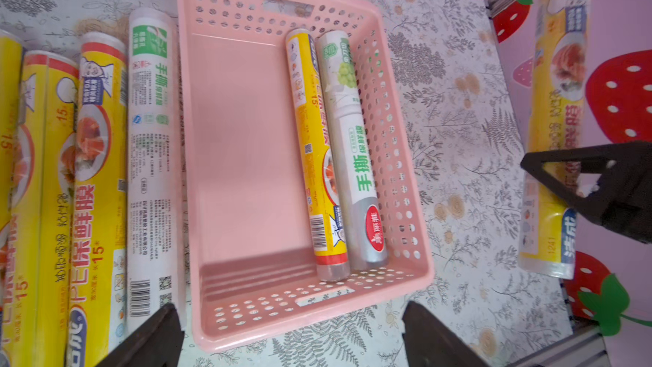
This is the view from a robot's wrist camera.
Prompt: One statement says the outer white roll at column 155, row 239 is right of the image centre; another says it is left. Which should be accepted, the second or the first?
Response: the second

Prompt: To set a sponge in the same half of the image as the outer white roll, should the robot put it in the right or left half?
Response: left

